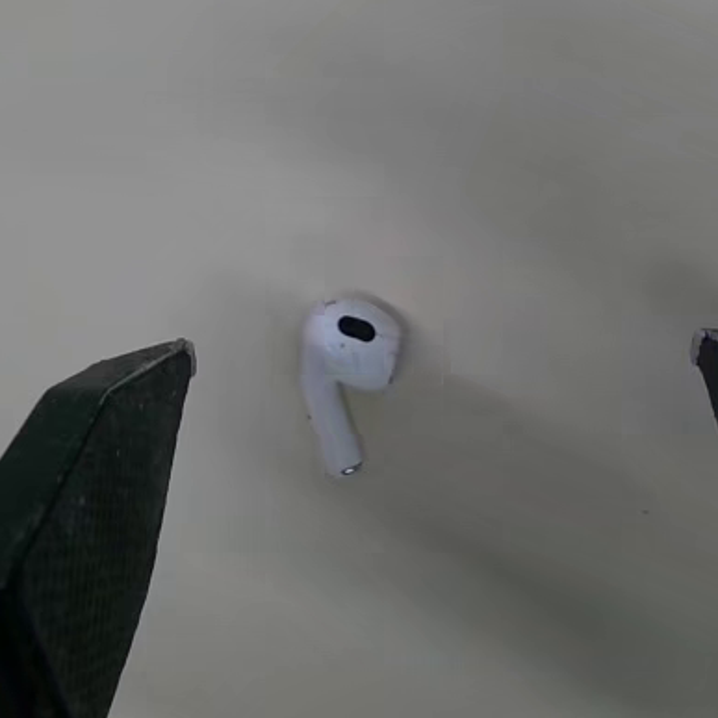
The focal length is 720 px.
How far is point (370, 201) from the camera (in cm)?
12.5
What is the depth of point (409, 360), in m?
0.125
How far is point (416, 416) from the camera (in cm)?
12.4
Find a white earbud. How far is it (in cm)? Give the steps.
Location: (349, 336)
Opposite edges: (341, 476), (354, 298)
Size in pixels = sqrt((354 - 341)**2 + (476 - 298)**2) = 178 px
Physical size ~ 3.1 cm
Distance from the camera = focal length * physical size / size in pixels = 720 * 3.1 / 178 = 12.5 cm
